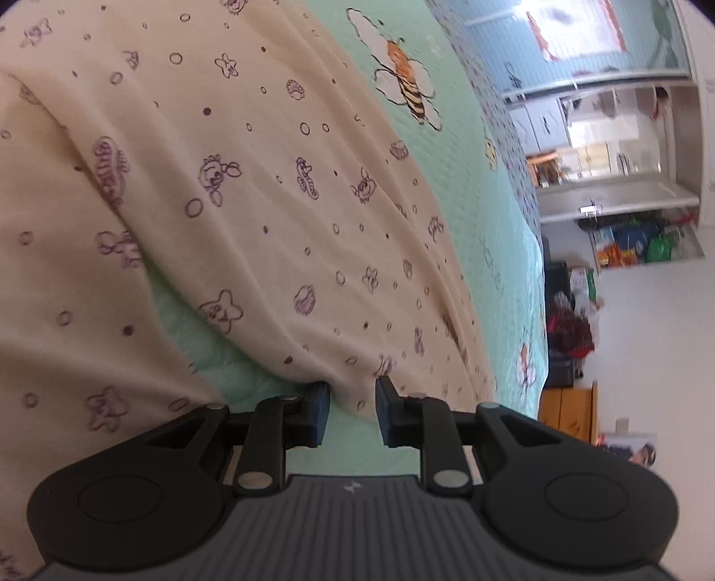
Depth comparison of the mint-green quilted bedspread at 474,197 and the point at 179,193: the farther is the mint-green quilted bedspread at 474,197.
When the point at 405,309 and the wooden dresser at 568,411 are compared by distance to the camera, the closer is the point at 405,309.
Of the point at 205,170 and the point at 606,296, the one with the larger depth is the point at 606,296.
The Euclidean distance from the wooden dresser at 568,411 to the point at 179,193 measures 162 centimeters.
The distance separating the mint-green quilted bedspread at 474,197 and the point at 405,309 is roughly 24 centimeters.
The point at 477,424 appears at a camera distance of 9 centimeters.
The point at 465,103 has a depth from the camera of 44 centimeters.
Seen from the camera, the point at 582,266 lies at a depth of 215 centimeters.
